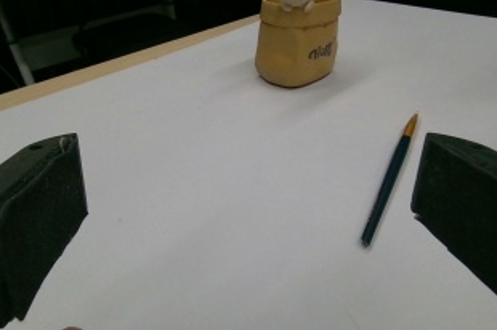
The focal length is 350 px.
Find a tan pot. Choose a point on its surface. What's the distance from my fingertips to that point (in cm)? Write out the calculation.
Where the fingertips would meet: pixel (254, 169), depth ≈ 11.4 cm
Tan pot: pixel (295, 52), depth ≈ 32.6 cm
Ahead = object depth - fingertip depth = 32.6 - 11.4 = 21.2 cm
Right of the fingertips ≈ 5.7 cm
Down from the fingertips ≈ -9.6 cm
Straight-line distance = √(ahead² + right² + down²) = √(21.2² + 5.7² + (-9.6)²) = 24.0 cm
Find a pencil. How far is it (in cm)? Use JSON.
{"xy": [404, 141], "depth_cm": 25.2}
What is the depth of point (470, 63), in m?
0.37
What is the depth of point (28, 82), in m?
1.51
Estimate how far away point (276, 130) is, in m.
0.29
